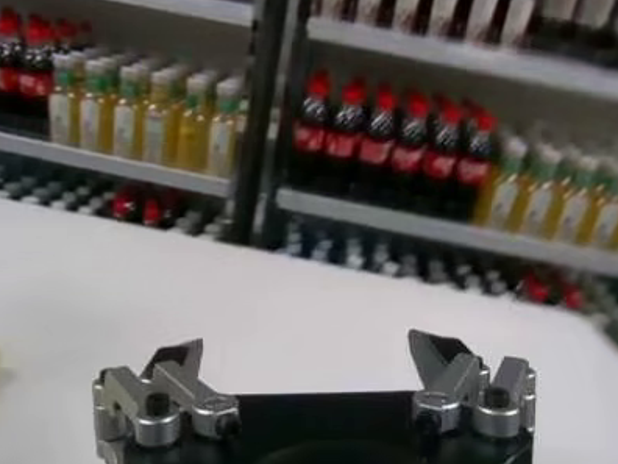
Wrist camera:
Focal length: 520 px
Along the camera's viewing axis, the table at (x=261, y=333) is 19 inches out.
The spot at pixel (x=534, y=233) is at a depth of 45 inches.
Comparing the spot at pixel (x=465, y=75) and the spot at pixel (x=372, y=171), the smaller distance from the camera belongs to the spot at pixel (x=372, y=171).
The spot at pixel (x=451, y=17) is at a depth of 41 inches.
In the real scene, the table at (x=261, y=333) and the spot at pixel (x=372, y=171) are separated by 28 inches, point to point.
The scene depth at the spot at pixel (x=245, y=111) is 39 inches.
The spot at pixel (x=386, y=152) is at a depth of 44 inches.
